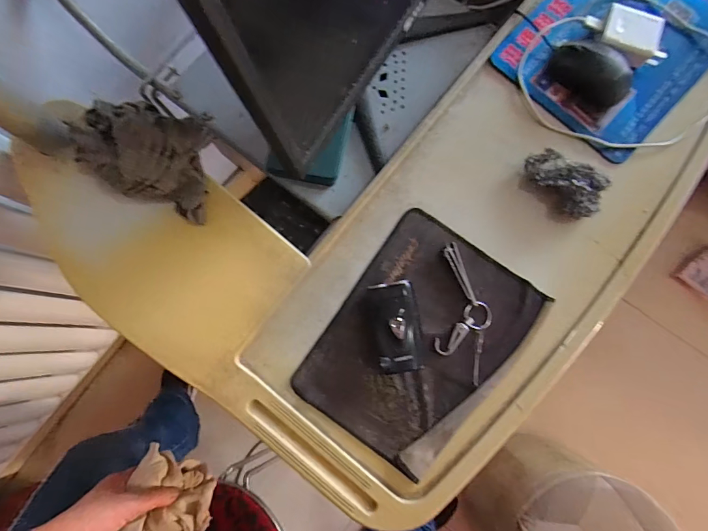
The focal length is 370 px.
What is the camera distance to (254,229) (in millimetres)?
389

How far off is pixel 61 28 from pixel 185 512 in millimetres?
646

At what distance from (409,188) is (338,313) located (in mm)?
167

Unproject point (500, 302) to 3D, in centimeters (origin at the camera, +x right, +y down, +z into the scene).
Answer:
(16.1, 4.0, 40.8)

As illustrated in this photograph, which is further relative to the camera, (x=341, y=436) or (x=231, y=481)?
(x=231, y=481)

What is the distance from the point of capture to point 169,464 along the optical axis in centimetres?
47.4

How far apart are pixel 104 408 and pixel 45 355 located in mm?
479

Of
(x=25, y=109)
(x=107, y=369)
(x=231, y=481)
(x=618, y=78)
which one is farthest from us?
(x=107, y=369)

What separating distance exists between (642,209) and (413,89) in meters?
0.310

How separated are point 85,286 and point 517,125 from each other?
0.499 metres

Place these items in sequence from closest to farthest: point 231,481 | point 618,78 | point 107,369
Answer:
point 618,78 < point 231,481 < point 107,369

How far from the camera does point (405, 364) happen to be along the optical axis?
37.5cm

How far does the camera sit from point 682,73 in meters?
0.452

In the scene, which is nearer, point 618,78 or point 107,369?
point 618,78

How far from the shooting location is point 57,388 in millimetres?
798

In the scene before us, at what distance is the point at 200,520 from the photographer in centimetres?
46.1

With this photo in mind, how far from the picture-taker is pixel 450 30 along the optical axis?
1.648 ft

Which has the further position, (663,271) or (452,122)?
(663,271)

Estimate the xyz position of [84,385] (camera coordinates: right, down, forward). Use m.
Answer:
(-0.772, 0.343, 1.065)

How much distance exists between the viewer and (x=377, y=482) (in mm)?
377

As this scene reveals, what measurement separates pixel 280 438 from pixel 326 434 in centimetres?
4.8

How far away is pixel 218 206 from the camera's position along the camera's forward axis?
38.7 centimetres

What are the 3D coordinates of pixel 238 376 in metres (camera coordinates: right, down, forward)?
(-0.119, 0.114, 0.385)
